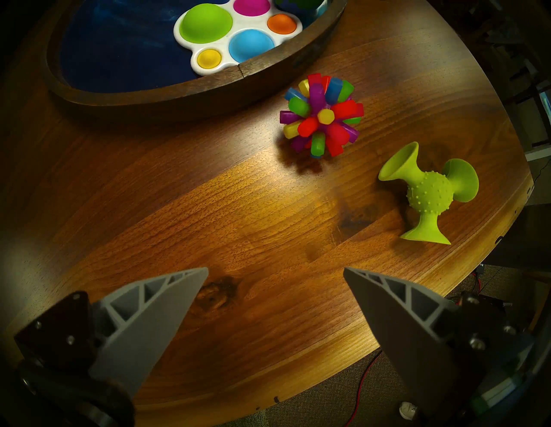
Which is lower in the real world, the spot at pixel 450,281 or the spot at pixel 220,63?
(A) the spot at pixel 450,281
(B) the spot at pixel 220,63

A

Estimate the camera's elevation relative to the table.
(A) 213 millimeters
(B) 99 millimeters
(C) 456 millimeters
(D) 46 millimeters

A

